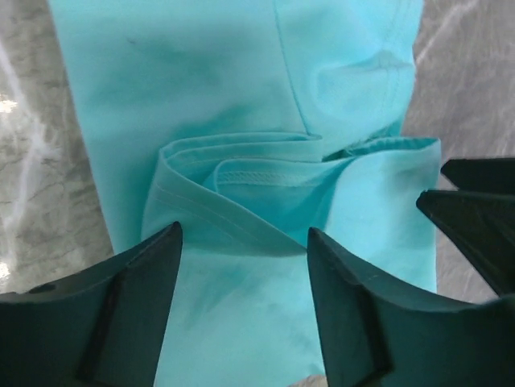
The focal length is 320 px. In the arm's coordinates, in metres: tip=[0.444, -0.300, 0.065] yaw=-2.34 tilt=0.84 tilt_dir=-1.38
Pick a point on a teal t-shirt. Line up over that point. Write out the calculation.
Teal t-shirt: pixel (240, 120)
Going straight down, the gripper lands at: (230, 225)
Offset right in the picture ≈ 0.014 m
Offset up in the picture ≈ 0.052 m
Picture right, in the arm's axes = (cos(yaw), sin(yaw)) = (cos(-2.34), sin(-2.34)) = (-0.696, -0.718)
Picture up, in the arm's axes = (-sin(yaw), cos(yaw)) = (0.718, -0.696)
Move = offset right × picture right + offset up × picture up = 0.014 × (-0.696, -0.718) + 0.052 × (0.718, -0.696) = (0.028, -0.046) m
Goal = tip + move = (0.444, -0.300) + (0.028, -0.046) = (0.472, -0.346) m
Distance to move = √(0.028² + (-0.046)²) = 0.054 m
Already lined up (within 0.02 m)? 0.054 ≥ 0.02, so no
